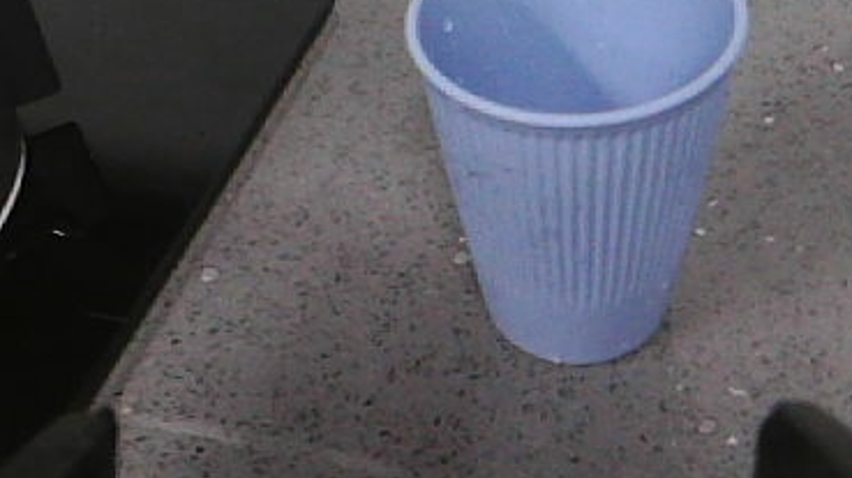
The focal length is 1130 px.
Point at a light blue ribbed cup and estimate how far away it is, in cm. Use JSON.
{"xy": [576, 45], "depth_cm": 32.3}
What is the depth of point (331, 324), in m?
0.35
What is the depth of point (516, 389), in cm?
32.6
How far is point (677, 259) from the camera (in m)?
0.31
